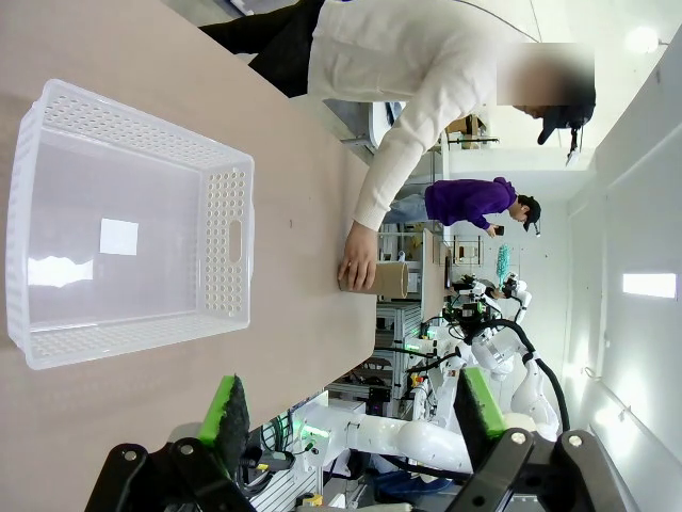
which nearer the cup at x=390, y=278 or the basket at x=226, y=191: basket
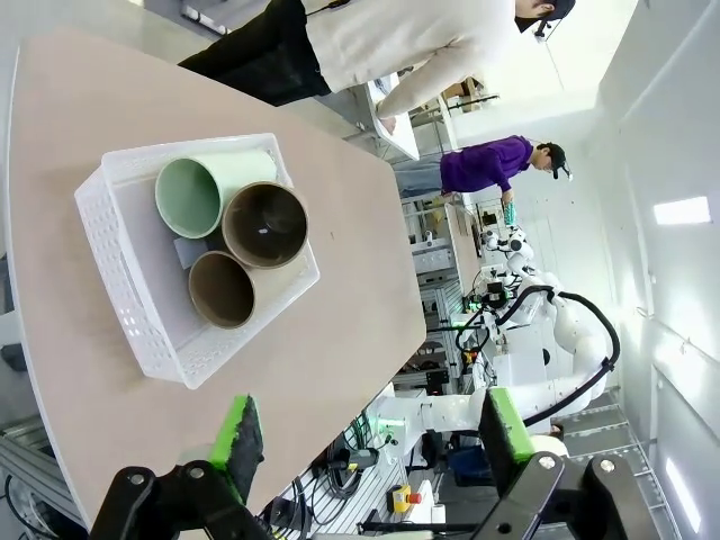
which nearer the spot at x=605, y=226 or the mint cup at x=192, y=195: mint cup at x=192, y=195
